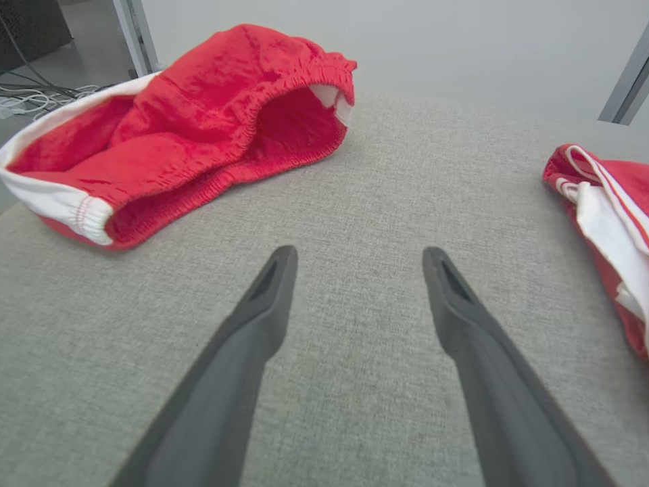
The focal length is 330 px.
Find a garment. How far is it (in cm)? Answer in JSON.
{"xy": [207, 126], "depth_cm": 24.0}
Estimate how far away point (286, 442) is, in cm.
12.6
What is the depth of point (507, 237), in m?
0.200
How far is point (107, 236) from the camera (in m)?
0.172
